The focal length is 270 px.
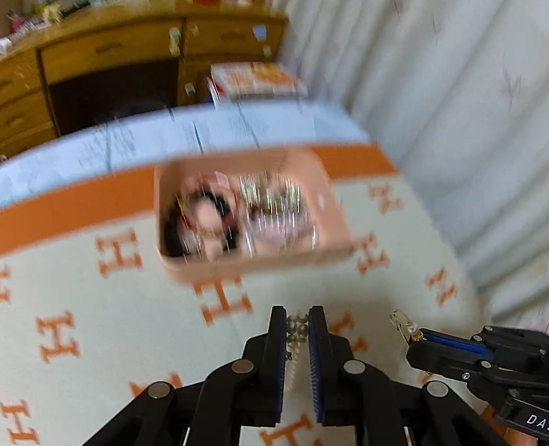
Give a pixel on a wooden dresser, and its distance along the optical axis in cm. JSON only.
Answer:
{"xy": [110, 54], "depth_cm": 61.7}

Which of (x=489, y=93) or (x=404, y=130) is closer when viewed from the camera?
(x=489, y=93)

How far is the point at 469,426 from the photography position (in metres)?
0.039

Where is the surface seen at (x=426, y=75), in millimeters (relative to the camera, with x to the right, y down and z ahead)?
(299, -310, 426)

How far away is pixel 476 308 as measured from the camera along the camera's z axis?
0.294 m

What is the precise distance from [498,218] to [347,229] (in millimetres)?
299

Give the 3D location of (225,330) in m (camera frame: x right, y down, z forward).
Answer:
(-0.044, 0.093, 0.222)

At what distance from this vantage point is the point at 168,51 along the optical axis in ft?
2.311

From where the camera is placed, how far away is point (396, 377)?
222mm

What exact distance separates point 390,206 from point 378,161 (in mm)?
97

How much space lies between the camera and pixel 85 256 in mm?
226

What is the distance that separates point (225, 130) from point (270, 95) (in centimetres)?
38.3

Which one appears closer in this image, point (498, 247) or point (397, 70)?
point (498, 247)

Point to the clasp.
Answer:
[401, 321]

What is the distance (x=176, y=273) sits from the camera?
0.219 metres

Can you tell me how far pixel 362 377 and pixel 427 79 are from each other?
0.567m

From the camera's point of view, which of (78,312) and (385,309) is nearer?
(78,312)

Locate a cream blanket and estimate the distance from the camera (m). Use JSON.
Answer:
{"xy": [74, 283], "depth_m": 0.208}

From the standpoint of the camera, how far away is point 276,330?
0.322ft

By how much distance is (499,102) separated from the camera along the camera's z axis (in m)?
0.277
